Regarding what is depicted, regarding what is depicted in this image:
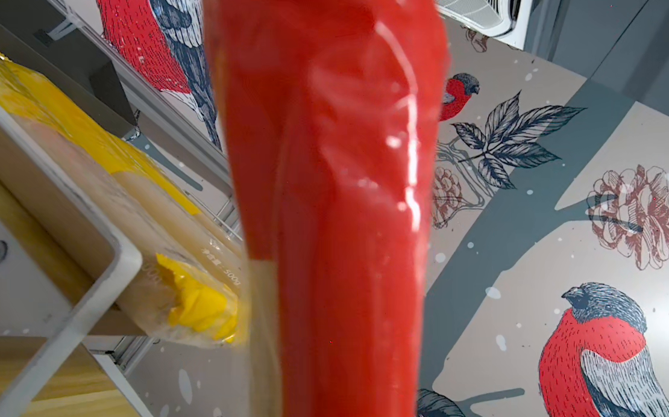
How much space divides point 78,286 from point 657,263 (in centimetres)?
76.8

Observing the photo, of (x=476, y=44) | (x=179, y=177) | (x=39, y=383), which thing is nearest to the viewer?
(x=39, y=383)

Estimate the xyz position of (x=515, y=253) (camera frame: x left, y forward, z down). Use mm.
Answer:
(-306, 688, 73)

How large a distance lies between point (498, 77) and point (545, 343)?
46.4 cm

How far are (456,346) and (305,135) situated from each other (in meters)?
0.688

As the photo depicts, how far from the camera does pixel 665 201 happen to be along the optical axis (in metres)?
0.651

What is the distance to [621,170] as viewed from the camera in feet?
2.240

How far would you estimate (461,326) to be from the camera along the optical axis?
675 millimetres

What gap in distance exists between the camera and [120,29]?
0.558m

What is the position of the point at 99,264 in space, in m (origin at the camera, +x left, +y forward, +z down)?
(0.085, 0.146, 0.019)

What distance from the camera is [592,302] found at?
634mm

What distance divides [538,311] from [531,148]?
10.66 inches

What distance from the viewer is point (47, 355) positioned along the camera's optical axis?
12.8 cm

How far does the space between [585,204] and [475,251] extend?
0.627 feet

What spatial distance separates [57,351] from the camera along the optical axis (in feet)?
0.425

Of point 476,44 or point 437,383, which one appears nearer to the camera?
point 437,383

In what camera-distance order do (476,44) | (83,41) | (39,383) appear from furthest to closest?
(476,44) > (83,41) > (39,383)

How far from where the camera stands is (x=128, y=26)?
56.3 centimetres

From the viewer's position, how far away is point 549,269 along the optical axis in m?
0.666

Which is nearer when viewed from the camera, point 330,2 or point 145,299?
point 330,2

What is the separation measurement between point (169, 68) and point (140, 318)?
573mm

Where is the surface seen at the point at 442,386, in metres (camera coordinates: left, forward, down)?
(-0.178, 0.655, 0.278)

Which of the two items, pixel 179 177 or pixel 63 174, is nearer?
pixel 63 174
